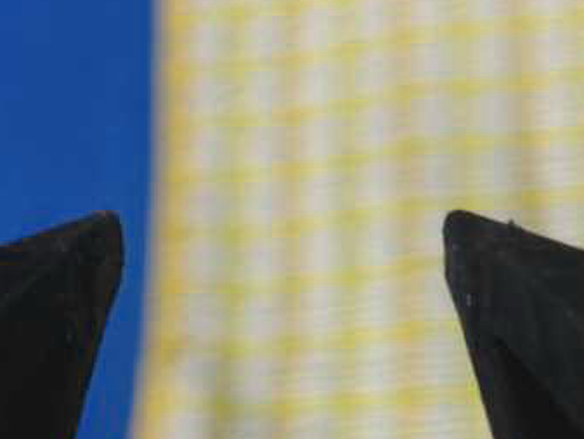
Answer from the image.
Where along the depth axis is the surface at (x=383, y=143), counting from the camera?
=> 0.251 m.
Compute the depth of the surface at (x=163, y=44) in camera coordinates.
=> 0.271 m.
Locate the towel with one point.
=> (x=475, y=111)
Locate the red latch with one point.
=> Can't see any red latch.
